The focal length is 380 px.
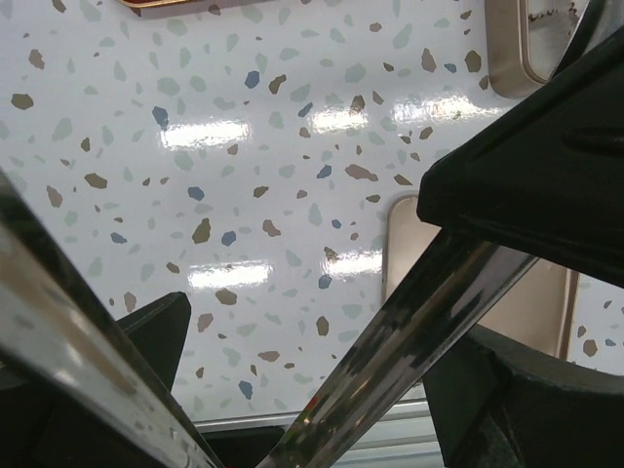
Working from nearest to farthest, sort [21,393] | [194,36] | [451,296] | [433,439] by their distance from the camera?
1. [21,393]
2. [451,296]
3. [194,36]
4. [433,439]

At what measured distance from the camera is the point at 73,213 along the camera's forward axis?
35.3 cm

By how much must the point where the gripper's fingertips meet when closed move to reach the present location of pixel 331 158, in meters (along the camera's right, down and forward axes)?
(0.020, -0.097, 0.201)

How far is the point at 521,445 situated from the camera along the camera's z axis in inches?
2.72

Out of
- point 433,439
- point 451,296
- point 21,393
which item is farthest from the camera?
point 433,439

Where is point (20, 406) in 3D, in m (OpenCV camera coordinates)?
(-0.051, 0.029, 0.064)

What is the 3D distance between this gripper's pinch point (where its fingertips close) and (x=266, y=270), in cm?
22.1

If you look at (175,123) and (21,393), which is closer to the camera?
(21,393)

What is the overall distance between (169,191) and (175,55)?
0.120m

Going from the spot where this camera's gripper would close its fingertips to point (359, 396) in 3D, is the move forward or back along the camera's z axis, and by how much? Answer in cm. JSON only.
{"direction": "back", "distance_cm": 3.1}

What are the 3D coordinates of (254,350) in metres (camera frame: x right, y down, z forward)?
(-0.063, 0.113, 0.379)

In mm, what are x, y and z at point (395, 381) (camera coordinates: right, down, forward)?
(22, 42, 109)

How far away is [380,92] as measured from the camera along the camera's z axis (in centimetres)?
34.0

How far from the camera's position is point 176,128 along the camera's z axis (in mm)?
342

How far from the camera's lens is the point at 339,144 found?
347 millimetres

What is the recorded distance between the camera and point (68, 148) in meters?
0.343

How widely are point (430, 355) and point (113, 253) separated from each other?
342 millimetres

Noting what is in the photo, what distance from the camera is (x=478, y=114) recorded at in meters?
0.345

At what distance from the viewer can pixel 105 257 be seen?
0.360 meters

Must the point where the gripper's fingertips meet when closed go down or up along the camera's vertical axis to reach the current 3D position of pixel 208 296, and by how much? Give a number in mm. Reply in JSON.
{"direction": "down", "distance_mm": 33}

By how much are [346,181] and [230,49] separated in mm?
155

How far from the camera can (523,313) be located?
0.374 m

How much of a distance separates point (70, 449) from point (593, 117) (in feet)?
0.387

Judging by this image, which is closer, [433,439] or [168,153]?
[168,153]

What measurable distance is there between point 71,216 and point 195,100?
0.160 metres

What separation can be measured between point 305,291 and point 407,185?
139 mm

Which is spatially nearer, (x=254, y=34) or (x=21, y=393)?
(x=21, y=393)
